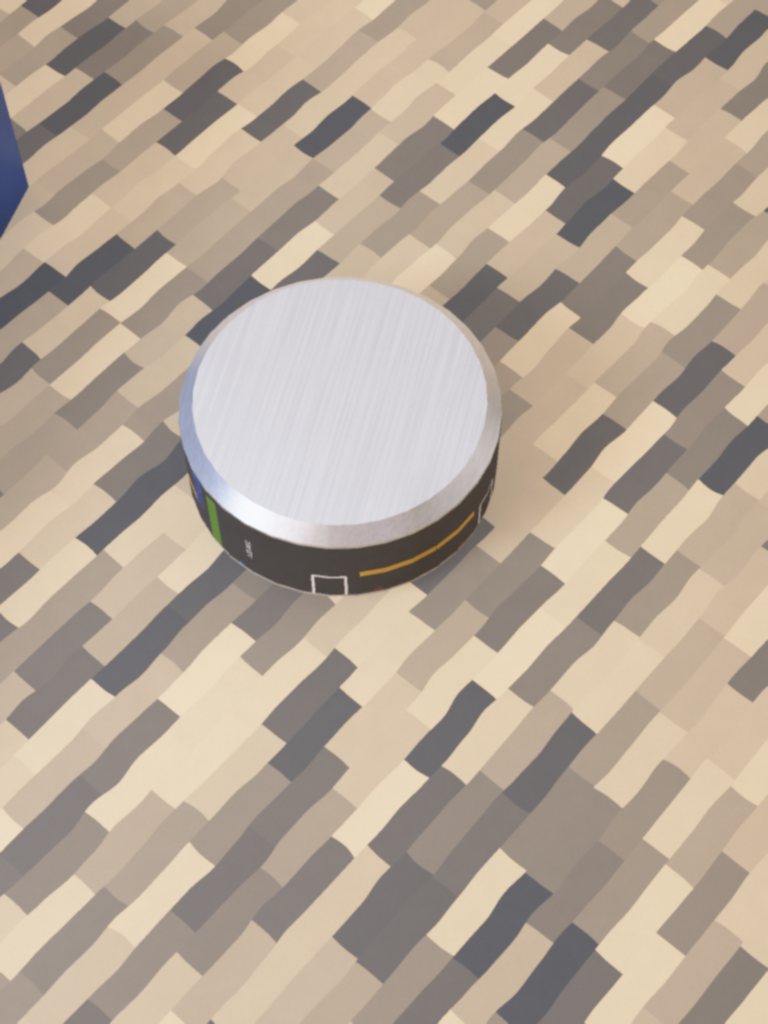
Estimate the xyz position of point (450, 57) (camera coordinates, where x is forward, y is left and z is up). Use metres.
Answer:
(0.561, -0.022, 0.147)

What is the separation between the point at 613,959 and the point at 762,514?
132mm

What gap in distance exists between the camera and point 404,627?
458 millimetres

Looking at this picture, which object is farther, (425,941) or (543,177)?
(543,177)

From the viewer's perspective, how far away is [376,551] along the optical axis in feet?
1.441

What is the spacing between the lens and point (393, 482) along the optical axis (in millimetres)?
440

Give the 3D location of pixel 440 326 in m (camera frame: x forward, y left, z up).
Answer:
(0.464, -0.015, 0.050)

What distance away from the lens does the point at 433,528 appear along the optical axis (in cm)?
44.2

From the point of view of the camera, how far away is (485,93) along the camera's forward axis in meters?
0.553

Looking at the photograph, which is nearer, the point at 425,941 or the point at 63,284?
the point at 425,941

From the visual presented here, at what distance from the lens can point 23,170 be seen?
527mm

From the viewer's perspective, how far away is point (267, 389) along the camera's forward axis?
0.454 meters

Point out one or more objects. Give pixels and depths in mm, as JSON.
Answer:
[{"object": "can", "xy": [341, 435], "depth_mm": 447}]

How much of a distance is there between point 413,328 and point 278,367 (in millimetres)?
38

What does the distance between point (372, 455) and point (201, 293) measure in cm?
10.0

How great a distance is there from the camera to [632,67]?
22.00 inches

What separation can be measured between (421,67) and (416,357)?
143 mm

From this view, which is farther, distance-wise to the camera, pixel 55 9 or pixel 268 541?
pixel 55 9
